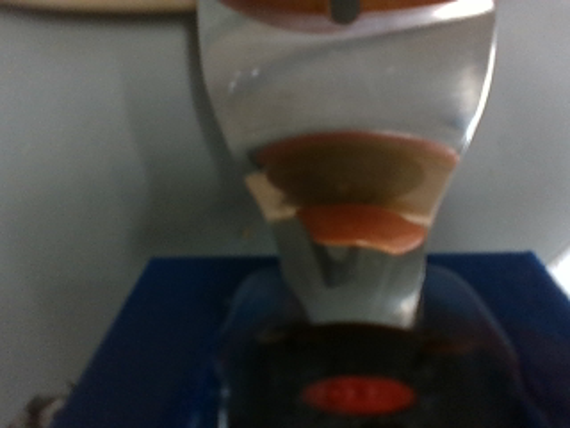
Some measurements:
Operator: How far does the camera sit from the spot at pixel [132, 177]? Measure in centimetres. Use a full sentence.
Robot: Judging by eye, the spot at pixel [132, 177] is 9.6 cm from the camera.
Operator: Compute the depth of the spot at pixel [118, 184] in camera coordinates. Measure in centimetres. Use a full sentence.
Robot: Seen from the camera, the spot at pixel [118, 184] lies at a depth of 9.6 cm.
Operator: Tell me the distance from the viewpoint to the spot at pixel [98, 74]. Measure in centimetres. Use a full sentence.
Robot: Judging by eye, the spot at pixel [98, 74] is 9.8 cm from the camera.
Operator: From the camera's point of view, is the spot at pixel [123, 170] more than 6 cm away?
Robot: yes
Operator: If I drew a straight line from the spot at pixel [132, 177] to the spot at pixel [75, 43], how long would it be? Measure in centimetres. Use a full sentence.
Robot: The segment joining the spot at pixel [132, 177] and the spot at pixel [75, 43] has a length of 2.7 cm.
